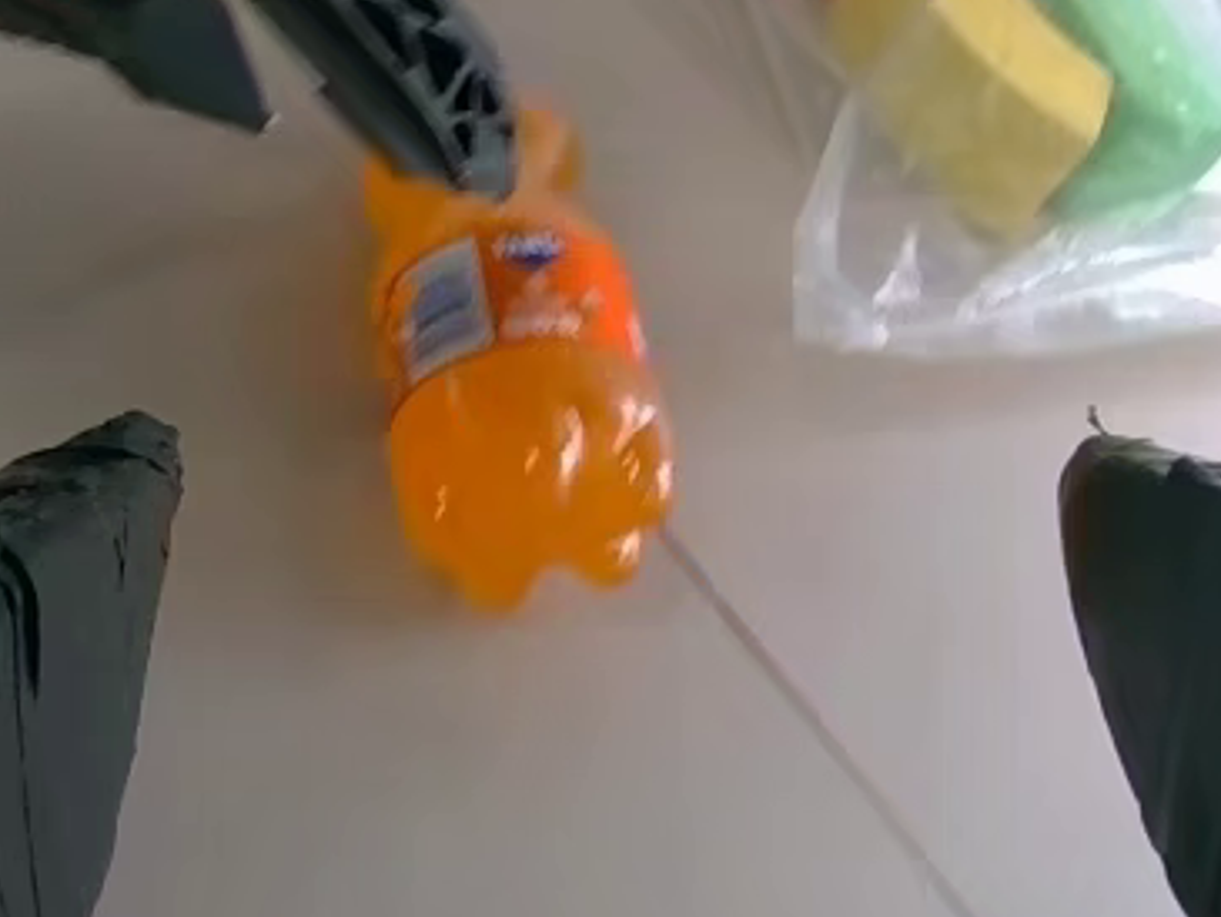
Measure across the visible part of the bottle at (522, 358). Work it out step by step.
True size ~ 5.8 cm
Edges: (386, 390), (644, 331)
Size in pixels = sqrt((644 - 386)**2 + (390 - 331)**2) = 265 px
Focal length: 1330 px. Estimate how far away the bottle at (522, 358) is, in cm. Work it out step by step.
Depth = focal length * true size / size in pixels = 1330 * 5.8 / 265 = 29.1 cm
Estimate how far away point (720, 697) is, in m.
0.305
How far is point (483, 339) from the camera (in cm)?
27.3
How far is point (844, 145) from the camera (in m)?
0.451
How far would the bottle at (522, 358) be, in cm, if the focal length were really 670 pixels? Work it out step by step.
Depth = focal length * true size / size in pixels = 670 * 5.8 / 265 = 14.7 cm
